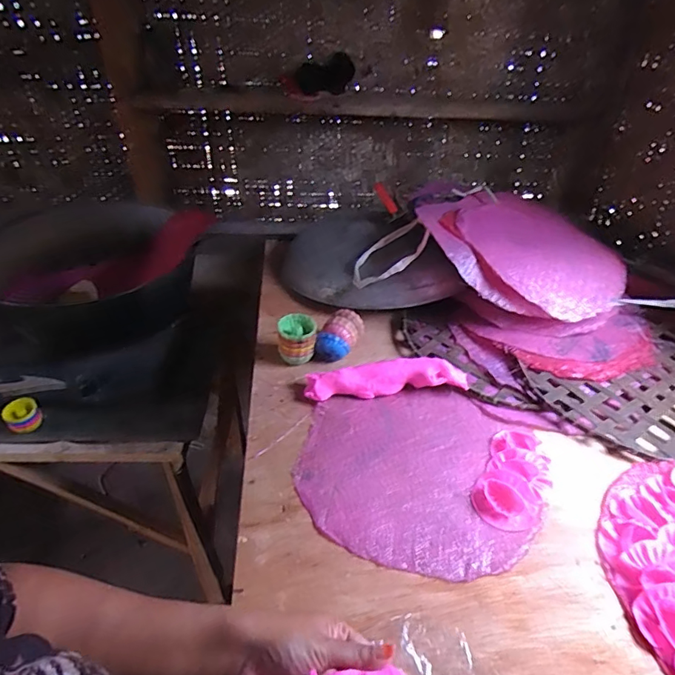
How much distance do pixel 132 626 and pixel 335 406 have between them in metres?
0.415

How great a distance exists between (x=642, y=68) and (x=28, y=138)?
1625 millimetres

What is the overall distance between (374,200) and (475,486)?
1.087 metres

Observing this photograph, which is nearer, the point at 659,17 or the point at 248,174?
the point at 659,17

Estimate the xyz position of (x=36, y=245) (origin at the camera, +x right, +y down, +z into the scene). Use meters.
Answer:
(-0.869, -0.265, 1.369)

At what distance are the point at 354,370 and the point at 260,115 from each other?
95.9cm

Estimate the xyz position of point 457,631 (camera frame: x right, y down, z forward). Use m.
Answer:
(0.122, 0.299, 0.482)

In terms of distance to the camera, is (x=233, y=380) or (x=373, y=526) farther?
(x=233, y=380)

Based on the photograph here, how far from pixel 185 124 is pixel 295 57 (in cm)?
35.9

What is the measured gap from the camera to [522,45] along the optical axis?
1.265 meters

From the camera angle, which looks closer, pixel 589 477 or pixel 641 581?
pixel 641 581

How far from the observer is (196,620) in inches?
14.71

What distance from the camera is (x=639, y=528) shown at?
55.4 centimetres

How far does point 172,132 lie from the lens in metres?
1.365

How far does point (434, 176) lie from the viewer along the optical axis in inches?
57.02

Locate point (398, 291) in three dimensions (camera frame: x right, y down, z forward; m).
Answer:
(0.114, -0.087, 0.885)

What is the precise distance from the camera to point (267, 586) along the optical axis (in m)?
0.512

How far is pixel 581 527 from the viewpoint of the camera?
57.5 centimetres

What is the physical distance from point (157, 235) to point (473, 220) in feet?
2.485

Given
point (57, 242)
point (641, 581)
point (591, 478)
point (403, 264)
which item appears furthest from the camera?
point (57, 242)

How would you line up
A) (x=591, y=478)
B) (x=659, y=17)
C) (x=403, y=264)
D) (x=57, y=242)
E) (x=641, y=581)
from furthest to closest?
(x=57, y=242)
(x=659, y=17)
(x=403, y=264)
(x=591, y=478)
(x=641, y=581)

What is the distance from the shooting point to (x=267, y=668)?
1.205 feet

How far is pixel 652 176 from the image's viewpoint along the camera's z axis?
114.5 centimetres
